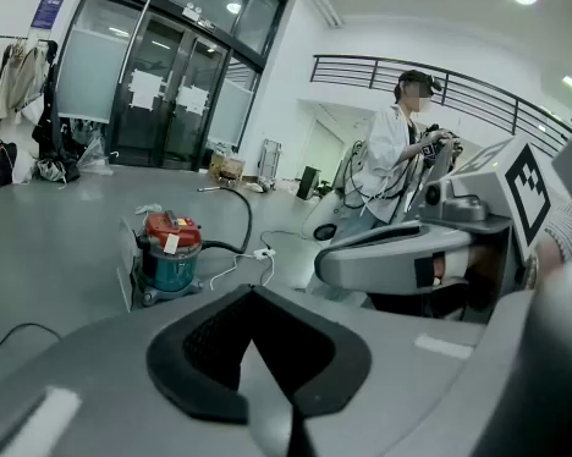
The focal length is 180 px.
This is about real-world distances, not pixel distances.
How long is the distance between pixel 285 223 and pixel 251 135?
2219mm

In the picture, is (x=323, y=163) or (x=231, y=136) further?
(x=323, y=163)

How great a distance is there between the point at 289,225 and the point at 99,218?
211.6 centimetres

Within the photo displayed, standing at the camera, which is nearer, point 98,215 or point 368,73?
point 98,215

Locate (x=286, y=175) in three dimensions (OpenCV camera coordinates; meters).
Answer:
(0.043, -1.511, 5.151)

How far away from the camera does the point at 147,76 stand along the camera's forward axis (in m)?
1.62

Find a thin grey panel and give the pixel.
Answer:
(126, 268)

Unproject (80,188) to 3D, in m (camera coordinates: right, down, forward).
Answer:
(-2.043, -0.320, 1.133)

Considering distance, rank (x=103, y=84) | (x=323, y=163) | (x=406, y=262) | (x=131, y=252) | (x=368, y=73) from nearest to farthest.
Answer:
(x=406, y=262)
(x=131, y=252)
(x=103, y=84)
(x=368, y=73)
(x=323, y=163)

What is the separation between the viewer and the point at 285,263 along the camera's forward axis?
164.8 centimetres

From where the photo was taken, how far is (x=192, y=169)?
3090mm

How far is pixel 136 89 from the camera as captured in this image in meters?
1.62

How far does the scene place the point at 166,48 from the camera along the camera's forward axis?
1567 millimetres

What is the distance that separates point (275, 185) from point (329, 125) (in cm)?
329.3

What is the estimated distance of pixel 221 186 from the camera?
2.89 m

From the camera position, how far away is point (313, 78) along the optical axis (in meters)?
3.81

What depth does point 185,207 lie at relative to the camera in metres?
1.79

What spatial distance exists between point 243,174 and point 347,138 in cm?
573.5
